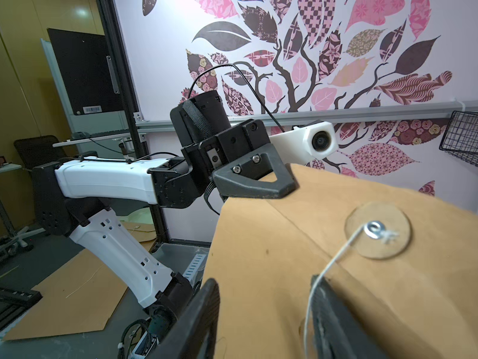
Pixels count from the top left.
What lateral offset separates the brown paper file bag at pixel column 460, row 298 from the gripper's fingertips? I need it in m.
0.066 meters right

